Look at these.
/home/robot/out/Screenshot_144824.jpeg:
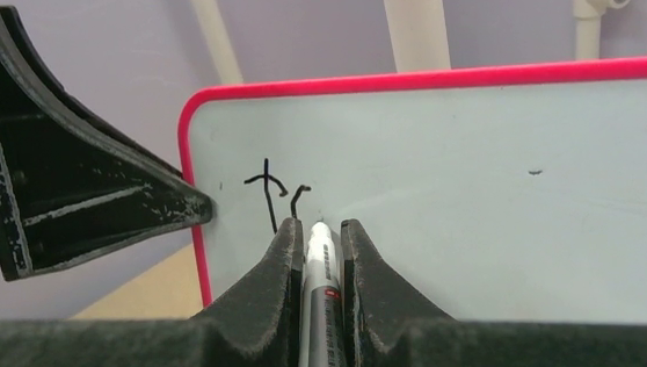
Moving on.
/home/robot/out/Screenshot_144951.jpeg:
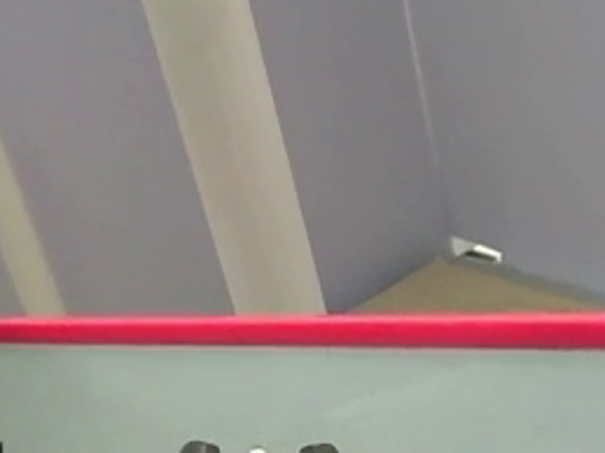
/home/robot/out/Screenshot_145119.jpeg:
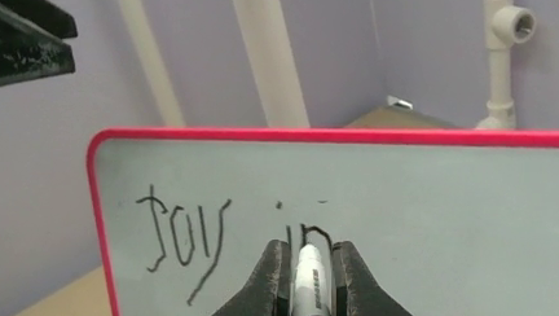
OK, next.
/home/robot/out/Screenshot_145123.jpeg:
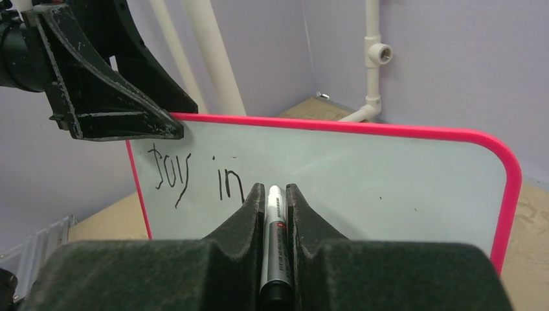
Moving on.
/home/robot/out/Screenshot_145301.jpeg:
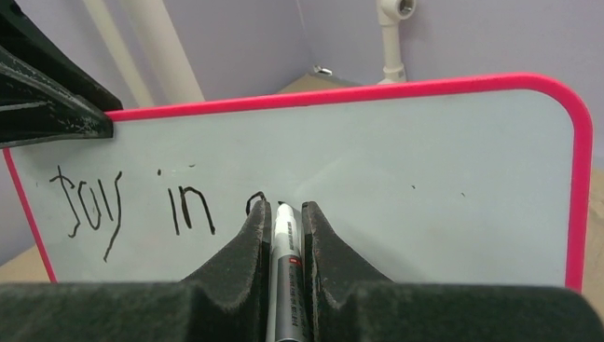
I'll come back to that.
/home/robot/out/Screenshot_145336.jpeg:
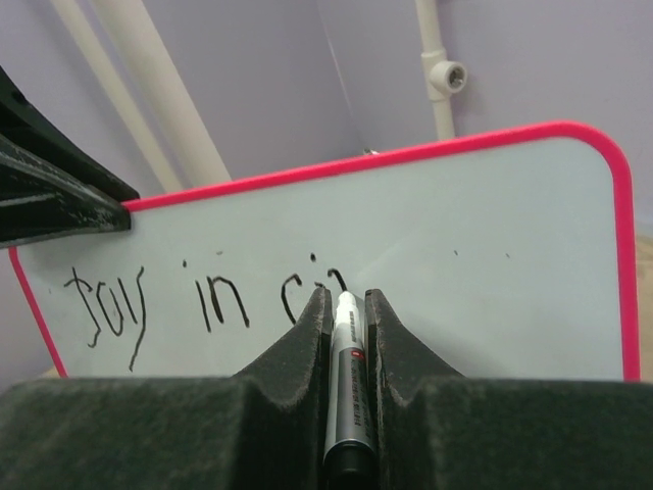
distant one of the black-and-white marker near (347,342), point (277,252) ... point (277,252)
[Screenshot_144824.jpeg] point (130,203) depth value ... 21.7 centimeters
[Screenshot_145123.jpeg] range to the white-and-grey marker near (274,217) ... 11.9 centimeters
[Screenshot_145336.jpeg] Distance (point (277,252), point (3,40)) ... 53.6 centimeters
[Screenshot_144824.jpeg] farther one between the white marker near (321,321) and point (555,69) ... point (555,69)
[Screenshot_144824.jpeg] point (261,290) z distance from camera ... 9.5 centimeters
